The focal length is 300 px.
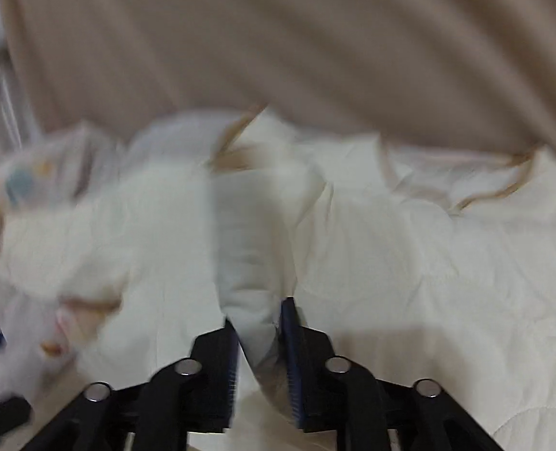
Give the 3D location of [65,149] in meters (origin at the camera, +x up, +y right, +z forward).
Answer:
(0.159, -0.424, 0.476)

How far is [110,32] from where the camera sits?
0.948 ft

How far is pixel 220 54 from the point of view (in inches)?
10.84

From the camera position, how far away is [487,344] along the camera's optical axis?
15.6cm

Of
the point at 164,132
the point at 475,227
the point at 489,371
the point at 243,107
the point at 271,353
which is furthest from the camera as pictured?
the point at 164,132

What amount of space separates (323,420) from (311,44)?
10.32 inches

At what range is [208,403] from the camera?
6.4cm

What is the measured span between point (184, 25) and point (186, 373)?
0.323 metres

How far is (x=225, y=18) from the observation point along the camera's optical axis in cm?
23.1

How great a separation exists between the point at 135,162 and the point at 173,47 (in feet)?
0.621

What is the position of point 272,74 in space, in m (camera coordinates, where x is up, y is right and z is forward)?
(0.152, -0.003, 0.272)

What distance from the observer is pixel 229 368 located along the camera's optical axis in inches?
2.96

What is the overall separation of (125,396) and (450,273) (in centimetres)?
22.0

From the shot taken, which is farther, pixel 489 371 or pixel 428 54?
pixel 428 54

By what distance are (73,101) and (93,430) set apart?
580mm

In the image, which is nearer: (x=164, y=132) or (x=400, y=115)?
(x=400, y=115)

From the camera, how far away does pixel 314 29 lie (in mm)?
210

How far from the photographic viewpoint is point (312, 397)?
66 mm

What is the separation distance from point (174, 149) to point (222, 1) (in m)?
0.211

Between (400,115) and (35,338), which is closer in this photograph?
(400,115)

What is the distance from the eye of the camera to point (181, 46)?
282 millimetres

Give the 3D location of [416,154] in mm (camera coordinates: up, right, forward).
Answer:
(73, 141, 275)

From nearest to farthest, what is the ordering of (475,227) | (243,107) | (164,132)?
(475,227) < (243,107) < (164,132)
